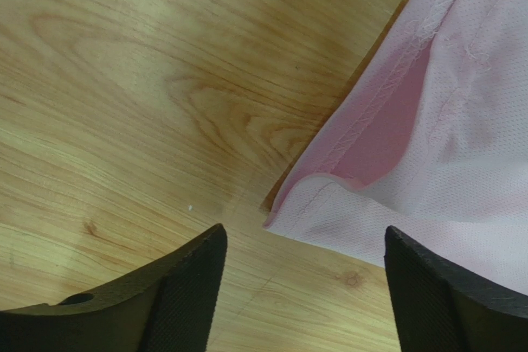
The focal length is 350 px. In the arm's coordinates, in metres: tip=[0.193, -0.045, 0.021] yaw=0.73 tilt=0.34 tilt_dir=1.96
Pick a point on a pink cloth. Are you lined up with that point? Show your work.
Pink cloth: at (478, 149)
Where the gripper would land: (300, 209)
Offset right in the image ≈ 0.079 m
Offset up in the image ≈ 0.028 m
Image right, in the arm's axes = (cos(yaw), sin(yaw)) = (cos(0.73), sin(0.73)) = (0.745, 0.667)
Image up, in the arm's axes = (-sin(yaw), cos(yaw)) = (-0.667, 0.745)
Move = offset right × image right + offset up × image up = 0.079 × (0.745, 0.667) + 0.028 × (-0.667, 0.745) = (0.040, 0.074) m
Goal = tip + move = (0.193, -0.045) + (0.040, 0.074) = (0.233, 0.029) m
Length of the move = √(0.040² + 0.074²) = 0.084 m
Lined up (within 0.02 m)? 0.084 ≥ 0.02, so no
